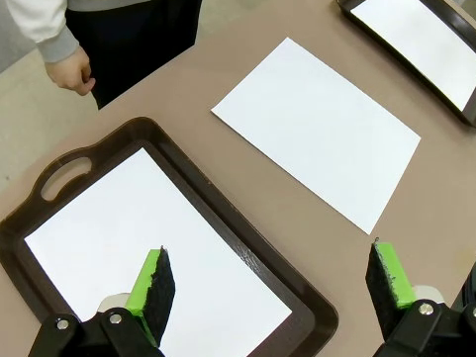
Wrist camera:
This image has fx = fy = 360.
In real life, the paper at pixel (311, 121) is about 29 centimeters long.
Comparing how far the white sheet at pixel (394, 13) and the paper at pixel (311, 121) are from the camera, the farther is the white sheet.
